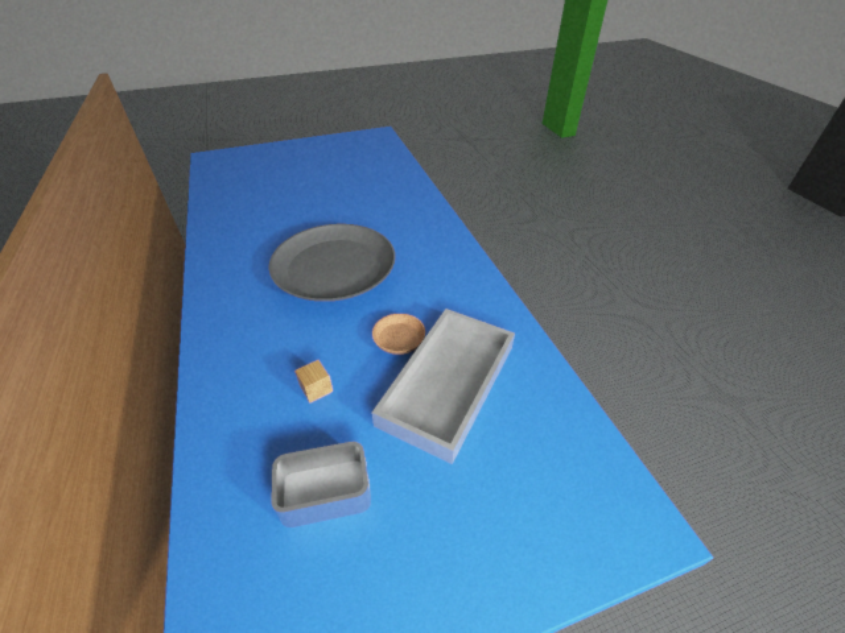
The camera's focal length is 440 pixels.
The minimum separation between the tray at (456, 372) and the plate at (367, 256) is 0.153 m.
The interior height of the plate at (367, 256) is 0.022 m.
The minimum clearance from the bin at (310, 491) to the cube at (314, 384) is 0.113 m.
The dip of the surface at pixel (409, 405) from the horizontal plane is 0 degrees.
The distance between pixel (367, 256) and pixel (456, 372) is 0.373 m.
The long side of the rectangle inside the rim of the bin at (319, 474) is 0.109 m.
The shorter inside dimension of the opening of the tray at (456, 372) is 0.118 m.
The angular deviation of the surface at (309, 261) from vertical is 90 degrees.
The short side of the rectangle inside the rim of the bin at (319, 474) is 0.067 m.
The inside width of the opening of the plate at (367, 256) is 0.257 m.
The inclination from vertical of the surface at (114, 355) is 0 degrees.
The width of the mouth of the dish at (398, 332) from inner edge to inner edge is 0.090 m.
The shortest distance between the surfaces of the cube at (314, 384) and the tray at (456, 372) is 0.095 m.
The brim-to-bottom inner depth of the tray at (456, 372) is 0.030 m.
